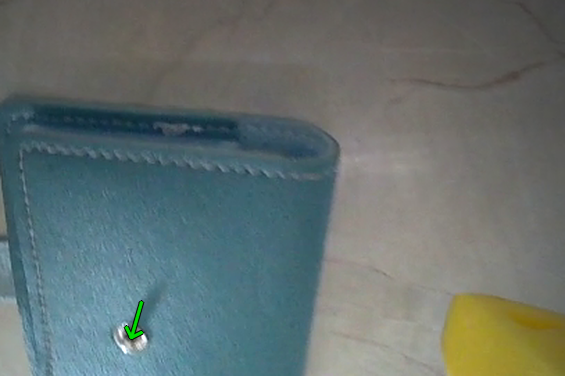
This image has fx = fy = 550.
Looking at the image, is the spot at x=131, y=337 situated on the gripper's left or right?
left

